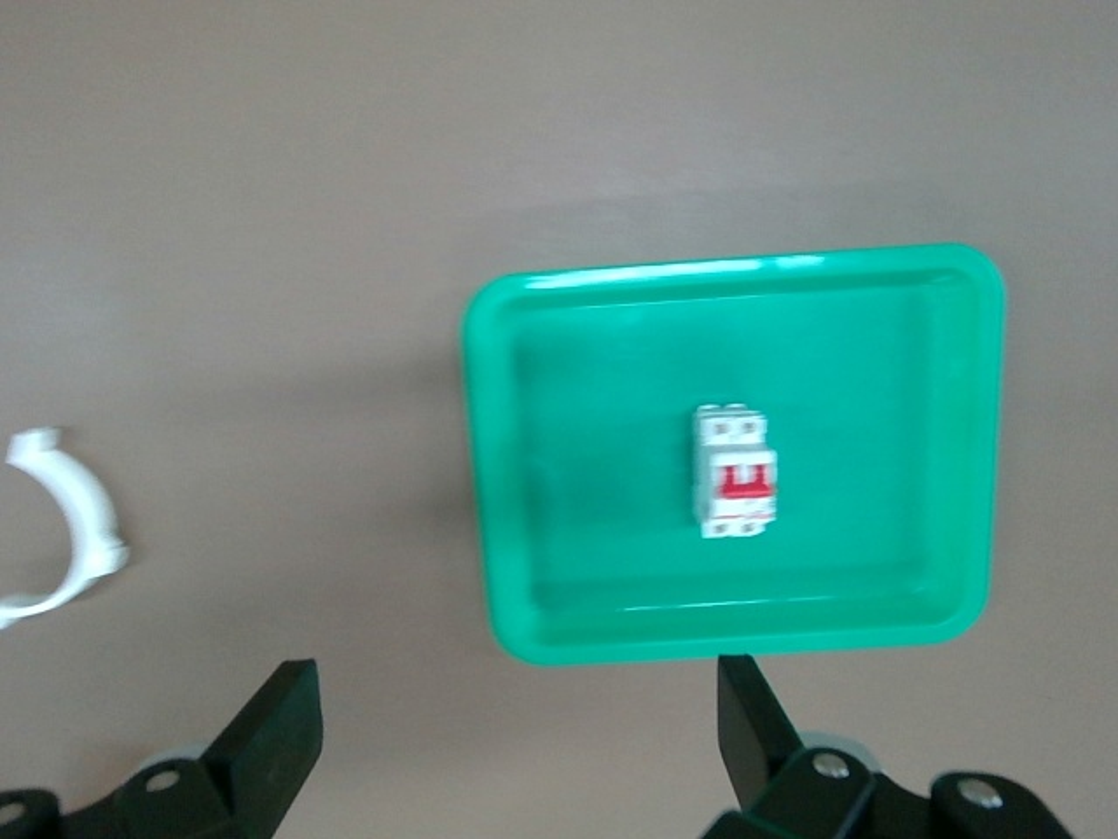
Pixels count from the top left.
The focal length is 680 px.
Suppose two grippers wait at opposite side edges of the image. Which one, left or right, has the longer reach to the white clamp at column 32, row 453? Answer: right
To keep the white clamp in the shot while discarding one half, right or left, which half goes? Answer: right
